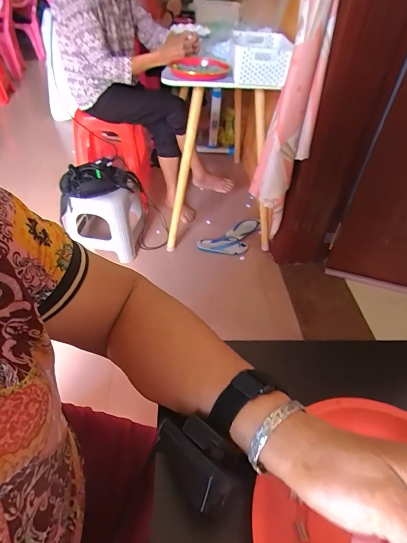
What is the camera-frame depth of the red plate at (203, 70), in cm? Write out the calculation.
Edges: (169, 66), (230, 70)
True span across the view ≈ 21.9 cm
Span in pixels = √((230 - 169)² + (70 - 66)²) = 61 px
Focal length ≈ 340 px
Depth = focal length × true span / span in pixels = 340 × 21.9 / 61 = 122.1 cm
